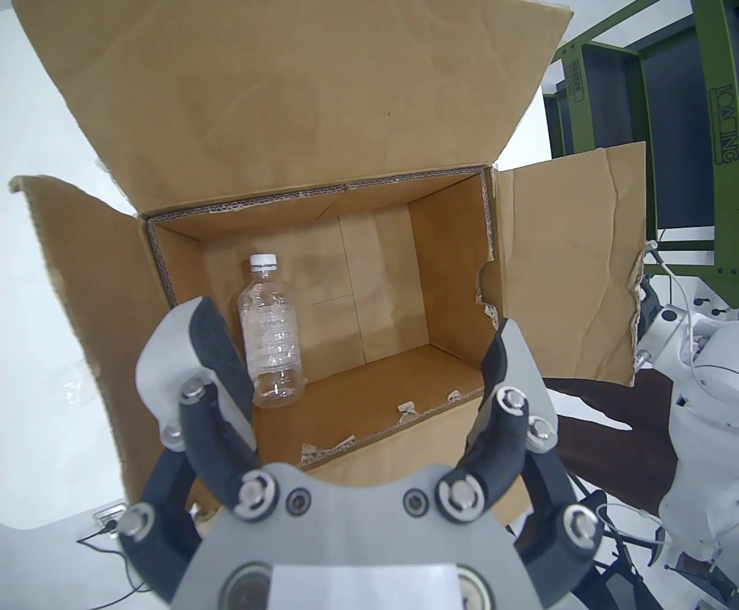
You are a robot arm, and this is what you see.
- Does the point at (242, 258) or the point at (511, 144) sit farther from the camera?
= point at (511, 144)
- Can you tell how far the point at (160, 285) is from the camera? Answer in centimeters. Leave out the unit.
= 19.1
- How far back from the point at (551, 360) is the point at (653, 406) along the optical axis? Answer in centimeters. Leave out the unit.
= 34.6
